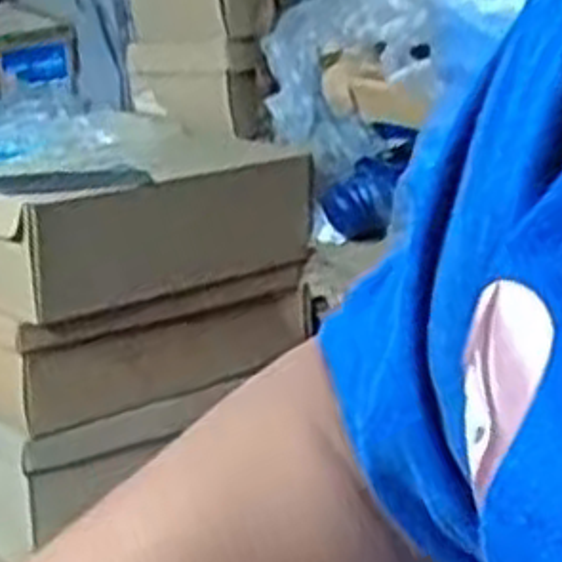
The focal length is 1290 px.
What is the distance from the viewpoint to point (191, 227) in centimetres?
112.8

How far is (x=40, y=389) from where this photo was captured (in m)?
1.065

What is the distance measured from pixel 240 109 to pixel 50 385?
1.270ft

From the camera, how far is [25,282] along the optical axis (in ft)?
3.351

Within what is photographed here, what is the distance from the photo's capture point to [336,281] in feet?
3.912

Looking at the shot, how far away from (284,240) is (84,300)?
0.222m

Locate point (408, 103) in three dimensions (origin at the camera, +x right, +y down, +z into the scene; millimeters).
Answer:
(103, -144, 1088)

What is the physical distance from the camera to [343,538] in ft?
1.184

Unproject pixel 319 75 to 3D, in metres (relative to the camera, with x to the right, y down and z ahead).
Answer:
(0.033, -0.187, 1.211)

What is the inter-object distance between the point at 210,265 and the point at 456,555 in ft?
2.714

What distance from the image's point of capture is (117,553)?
0.353 m

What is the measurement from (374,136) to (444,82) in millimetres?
402

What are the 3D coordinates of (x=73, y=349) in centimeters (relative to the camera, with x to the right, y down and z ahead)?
(-17.5, 5.7, 107.4)

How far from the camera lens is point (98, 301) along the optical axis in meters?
1.073

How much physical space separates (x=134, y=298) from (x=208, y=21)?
1.216 feet

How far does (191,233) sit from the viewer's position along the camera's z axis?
112.8 centimetres

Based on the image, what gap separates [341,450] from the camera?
0.363m
